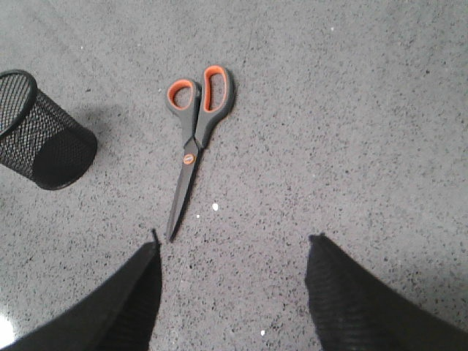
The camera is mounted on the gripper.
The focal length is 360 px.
**Question:** Compute the lateral displacement of the scissors from the center of the fingertips.
[1] 1.4 in to the left [2] 1.4 in to the right
**Answer:** [1]

**Question:** distance camera the scissors
[1] 14.3 in [2] 63.6 in [3] 23.5 in [4] 38.7 in
**Answer:** [1]

